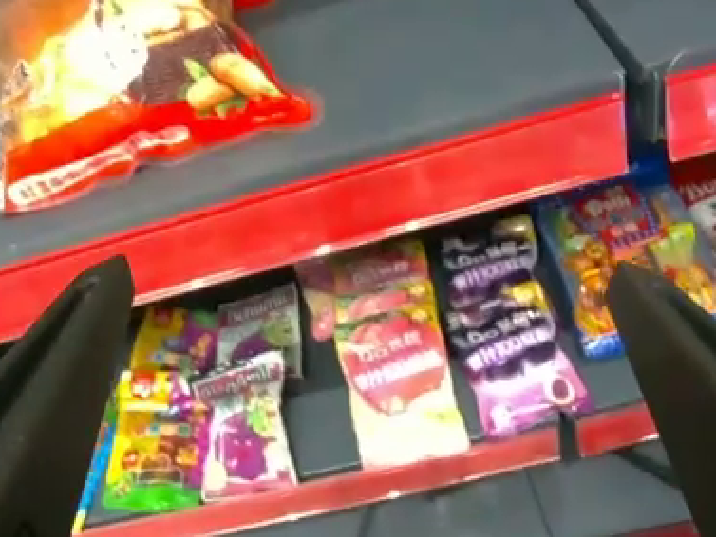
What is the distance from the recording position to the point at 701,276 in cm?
66.1

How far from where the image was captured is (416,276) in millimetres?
733

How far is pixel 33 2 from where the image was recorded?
0.328 meters

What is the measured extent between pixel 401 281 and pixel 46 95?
471mm

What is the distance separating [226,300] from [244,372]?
126 millimetres

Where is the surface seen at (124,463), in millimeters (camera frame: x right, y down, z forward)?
(-266, 222, 681)

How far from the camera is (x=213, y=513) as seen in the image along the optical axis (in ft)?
2.173

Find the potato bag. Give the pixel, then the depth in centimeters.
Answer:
(118,52), 30.9 centimeters

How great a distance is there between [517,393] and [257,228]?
16.29 inches

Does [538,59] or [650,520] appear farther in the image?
[650,520]

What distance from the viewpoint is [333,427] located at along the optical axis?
0.671 m

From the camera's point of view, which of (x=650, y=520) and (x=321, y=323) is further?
(x=650, y=520)

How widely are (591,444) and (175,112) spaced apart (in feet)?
1.727

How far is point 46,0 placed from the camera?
0.325m

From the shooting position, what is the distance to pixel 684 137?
0.313m

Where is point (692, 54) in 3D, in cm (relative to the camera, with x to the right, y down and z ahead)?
(15.3, -9.8, 30.4)

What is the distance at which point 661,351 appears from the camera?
112 millimetres

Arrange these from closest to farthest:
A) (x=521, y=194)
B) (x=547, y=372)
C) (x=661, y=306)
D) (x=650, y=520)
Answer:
1. (x=661, y=306)
2. (x=521, y=194)
3. (x=547, y=372)
4. (x=650, y=520)
